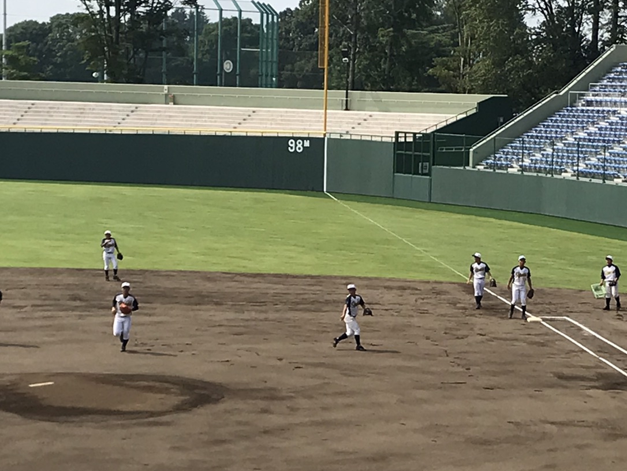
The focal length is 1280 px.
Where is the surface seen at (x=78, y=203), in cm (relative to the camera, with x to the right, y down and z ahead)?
(-1090, -148, 6032)

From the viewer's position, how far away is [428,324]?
31.6m

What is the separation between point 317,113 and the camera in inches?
3147

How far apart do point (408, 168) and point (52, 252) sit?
29130mm

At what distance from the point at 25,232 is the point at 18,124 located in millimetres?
30839

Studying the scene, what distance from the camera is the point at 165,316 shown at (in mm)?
31771

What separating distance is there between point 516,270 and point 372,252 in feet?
44.6

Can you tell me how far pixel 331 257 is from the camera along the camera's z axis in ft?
146

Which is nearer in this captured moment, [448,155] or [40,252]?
[40,252]

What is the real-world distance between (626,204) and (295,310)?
26597 millimetres

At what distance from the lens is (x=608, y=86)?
227ft

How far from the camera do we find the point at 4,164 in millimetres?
72327

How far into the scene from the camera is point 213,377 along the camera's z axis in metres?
25.1

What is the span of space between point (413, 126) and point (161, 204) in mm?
20764

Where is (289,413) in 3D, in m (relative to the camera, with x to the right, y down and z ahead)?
(-0.42, 3.11, 22.30)

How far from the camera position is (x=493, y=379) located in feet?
83.4

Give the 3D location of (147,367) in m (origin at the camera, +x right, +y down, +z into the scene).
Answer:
(-3.31, 2.65, 25.75)

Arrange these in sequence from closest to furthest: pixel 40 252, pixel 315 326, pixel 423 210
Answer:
pixel 315 326
pixel 40 252
pixel 423 210

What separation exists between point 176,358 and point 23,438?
261 inches

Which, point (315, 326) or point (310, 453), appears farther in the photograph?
point (315, 326)

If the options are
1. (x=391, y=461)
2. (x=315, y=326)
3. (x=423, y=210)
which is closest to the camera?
(x=391, y=461)

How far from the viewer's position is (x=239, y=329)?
30409 millimetres
